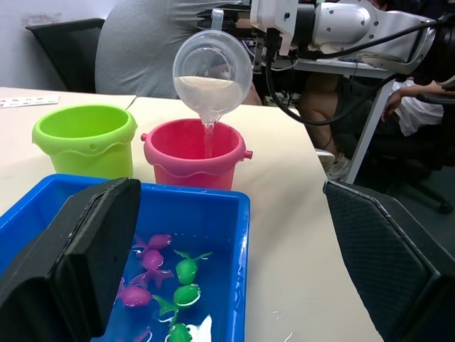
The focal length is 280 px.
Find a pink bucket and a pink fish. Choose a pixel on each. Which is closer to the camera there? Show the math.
Pink bucket: at (174, 145), depth ≈ 36.6 cm
Pink fish: at (152, 261), depth ≈ 25.2 cm
Comparison: 25.2 < 36.6
Closer: pink fish
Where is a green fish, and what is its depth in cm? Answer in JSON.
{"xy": [187, 267], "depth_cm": 24.6}
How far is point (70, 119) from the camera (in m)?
0.370
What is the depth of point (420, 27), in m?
0.292
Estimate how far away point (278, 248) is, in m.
0.314
